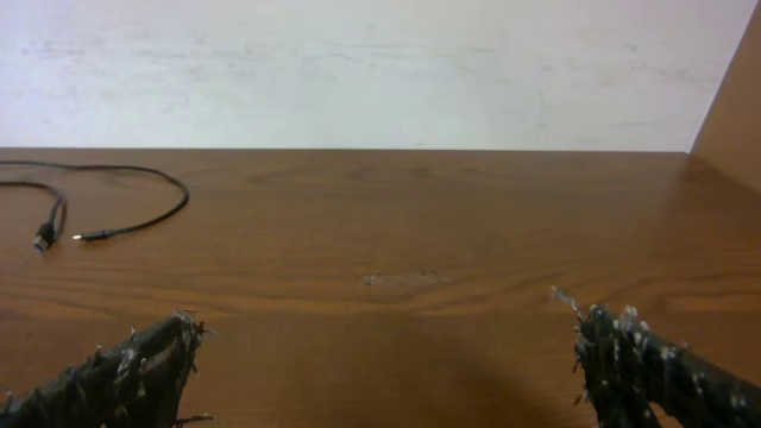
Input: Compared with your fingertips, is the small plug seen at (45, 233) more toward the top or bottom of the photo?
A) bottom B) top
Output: B
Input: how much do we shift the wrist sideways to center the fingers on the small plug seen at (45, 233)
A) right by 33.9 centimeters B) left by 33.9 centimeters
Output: B
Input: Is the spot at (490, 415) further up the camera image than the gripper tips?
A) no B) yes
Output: A
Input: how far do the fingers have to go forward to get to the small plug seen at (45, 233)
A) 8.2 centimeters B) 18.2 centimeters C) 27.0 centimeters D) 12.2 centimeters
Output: C
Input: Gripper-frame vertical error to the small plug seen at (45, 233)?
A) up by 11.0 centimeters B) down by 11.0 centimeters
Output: B
